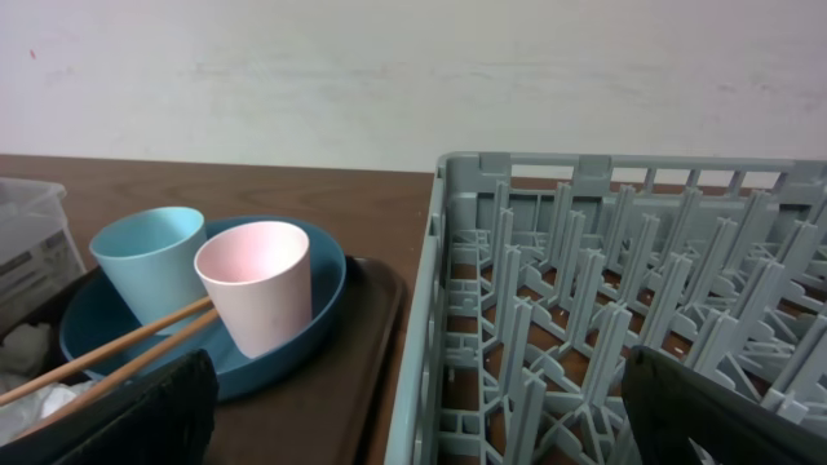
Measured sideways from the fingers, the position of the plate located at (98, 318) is 9.1 inches to the left.
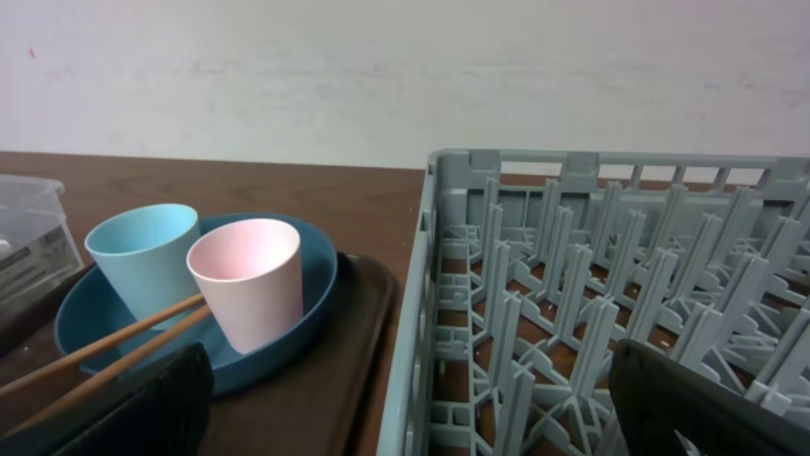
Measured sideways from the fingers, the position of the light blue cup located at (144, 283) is 7.3 inches to the left.
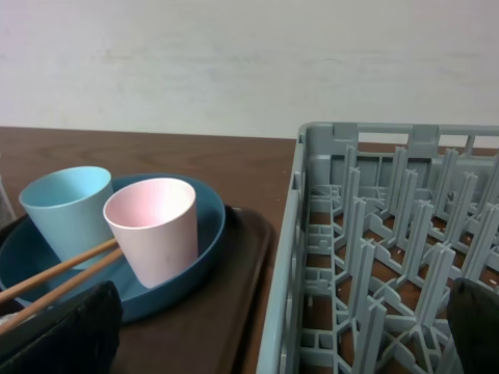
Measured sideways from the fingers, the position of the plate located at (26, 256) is 9.1 inches to the left.
